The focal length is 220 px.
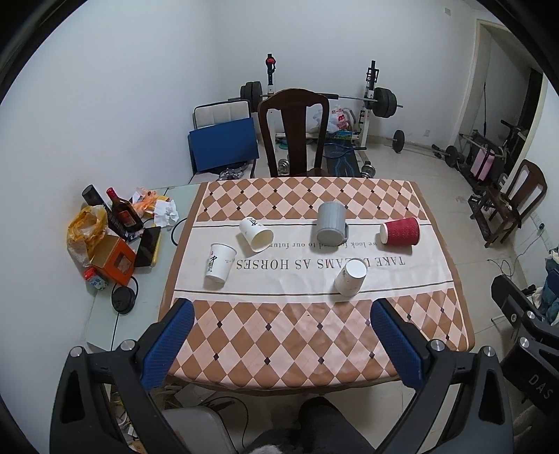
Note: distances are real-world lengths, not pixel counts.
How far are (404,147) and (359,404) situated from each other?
9.708 feet

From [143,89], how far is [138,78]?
70mm

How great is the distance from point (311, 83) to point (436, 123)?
184.1 centimetres

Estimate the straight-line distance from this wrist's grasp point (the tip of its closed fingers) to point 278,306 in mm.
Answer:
422

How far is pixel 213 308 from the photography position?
0.53 metres

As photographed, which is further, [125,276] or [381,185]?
[381,185]

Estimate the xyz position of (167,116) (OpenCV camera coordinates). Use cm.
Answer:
(-66.4, -70.0, 98.8)

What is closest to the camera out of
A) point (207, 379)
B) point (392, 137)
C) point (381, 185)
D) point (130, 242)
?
point (207, 379)

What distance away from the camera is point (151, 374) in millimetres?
62

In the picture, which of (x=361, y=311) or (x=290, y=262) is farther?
(x=290, y=262)

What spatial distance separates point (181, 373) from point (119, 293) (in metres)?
0.33

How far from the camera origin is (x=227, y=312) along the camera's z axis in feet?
1.71

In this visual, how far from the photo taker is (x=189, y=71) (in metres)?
1.11

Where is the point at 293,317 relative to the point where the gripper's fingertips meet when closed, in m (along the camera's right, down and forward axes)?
(0.032, 0.169, 0.376)

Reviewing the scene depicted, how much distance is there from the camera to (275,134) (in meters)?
2.35

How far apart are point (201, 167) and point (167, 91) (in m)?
0.61

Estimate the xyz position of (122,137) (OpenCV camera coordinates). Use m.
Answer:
(-0.677, -0.419, 0.654)

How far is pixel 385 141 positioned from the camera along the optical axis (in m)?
2.46

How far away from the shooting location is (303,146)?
127.2cm

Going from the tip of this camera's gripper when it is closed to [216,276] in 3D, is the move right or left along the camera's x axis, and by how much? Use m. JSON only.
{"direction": "left", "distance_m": 0.167}

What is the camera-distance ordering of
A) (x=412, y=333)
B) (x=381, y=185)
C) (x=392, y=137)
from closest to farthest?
(x=412, y=333), (x=381, y=185), (x=392, y=137)

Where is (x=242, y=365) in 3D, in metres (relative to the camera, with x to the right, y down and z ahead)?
(-0.091, 0.305, 0.435)

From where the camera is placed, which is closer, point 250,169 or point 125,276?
point 125,276

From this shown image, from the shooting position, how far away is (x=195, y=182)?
4.524 ft

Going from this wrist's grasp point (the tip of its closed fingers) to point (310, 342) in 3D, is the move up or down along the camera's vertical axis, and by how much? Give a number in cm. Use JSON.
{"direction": "down", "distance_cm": 22.0}

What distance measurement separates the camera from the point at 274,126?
7.589 ft

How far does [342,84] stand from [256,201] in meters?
2.13
